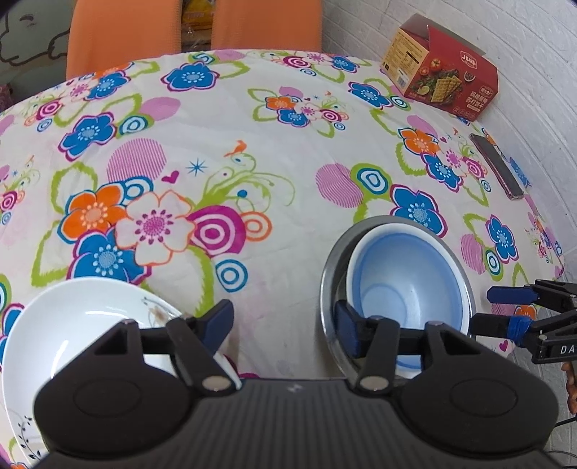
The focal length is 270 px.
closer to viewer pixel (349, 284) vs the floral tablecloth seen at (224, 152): pixel (349, 284)
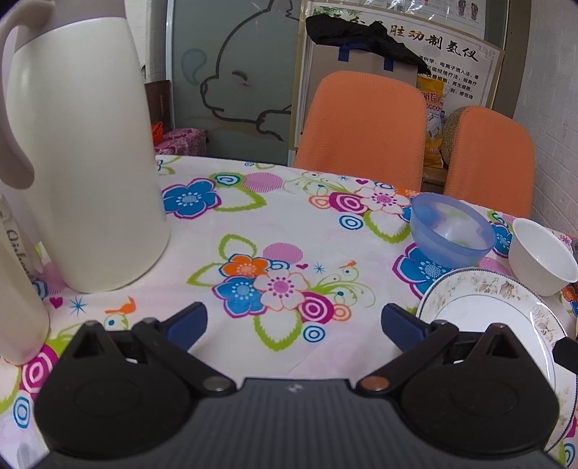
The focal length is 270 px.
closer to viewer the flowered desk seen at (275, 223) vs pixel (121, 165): pixel (121, 165)
